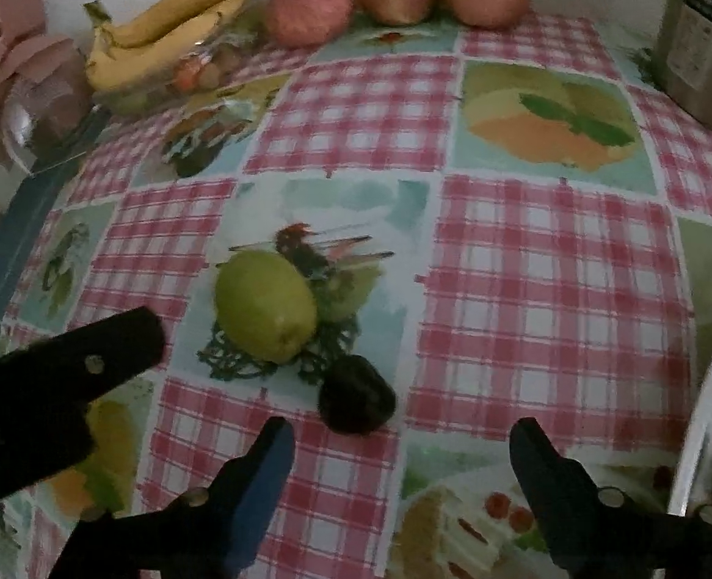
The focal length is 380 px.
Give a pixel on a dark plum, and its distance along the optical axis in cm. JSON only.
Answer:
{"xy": [355, 402], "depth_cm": 12.1}

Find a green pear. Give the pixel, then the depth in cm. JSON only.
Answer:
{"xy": [266, 311], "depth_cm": 13.3}

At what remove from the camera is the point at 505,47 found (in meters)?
0.223

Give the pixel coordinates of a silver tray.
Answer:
(706, 431)

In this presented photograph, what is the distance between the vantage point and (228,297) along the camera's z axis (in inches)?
5.49

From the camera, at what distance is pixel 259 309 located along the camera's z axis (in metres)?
0.134

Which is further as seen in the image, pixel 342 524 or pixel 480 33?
pixel 480 33

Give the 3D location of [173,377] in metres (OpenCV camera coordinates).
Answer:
(-0.093, 0.042, 0.169)

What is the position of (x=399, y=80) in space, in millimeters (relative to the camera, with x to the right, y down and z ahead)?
(25, -141, 222)

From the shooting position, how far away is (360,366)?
127mm

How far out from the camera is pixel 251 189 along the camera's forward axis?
0.685ft

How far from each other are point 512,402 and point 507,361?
16 mm

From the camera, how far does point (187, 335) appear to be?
17.8 cm

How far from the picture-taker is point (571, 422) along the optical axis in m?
0.115

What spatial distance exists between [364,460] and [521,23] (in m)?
0.349

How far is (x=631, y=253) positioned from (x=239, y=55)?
1.155 ft

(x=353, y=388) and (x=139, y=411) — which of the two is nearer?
(x=353, y=388)

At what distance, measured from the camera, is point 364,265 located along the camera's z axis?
16.6cm

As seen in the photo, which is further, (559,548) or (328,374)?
(328,374)

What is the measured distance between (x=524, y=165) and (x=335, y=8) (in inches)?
8.78
